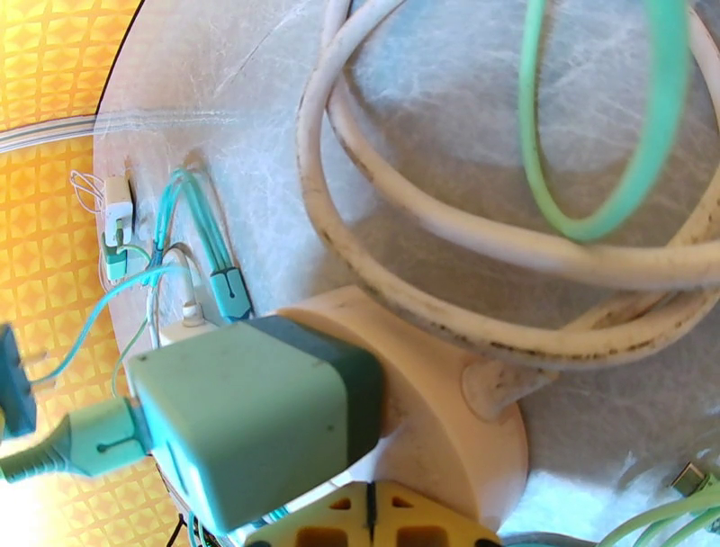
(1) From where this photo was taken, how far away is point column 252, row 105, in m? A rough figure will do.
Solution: Its depth is about 0.14 m.
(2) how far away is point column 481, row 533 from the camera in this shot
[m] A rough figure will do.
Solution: 0.06 m from the camera.
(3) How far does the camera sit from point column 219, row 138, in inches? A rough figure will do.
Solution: About 6 in from the camera.
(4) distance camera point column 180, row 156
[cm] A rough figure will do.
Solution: I'd say 20 cm.
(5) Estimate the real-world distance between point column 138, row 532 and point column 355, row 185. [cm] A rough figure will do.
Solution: Straight line: 90 cm.
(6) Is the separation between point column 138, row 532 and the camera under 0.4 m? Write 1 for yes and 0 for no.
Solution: 0
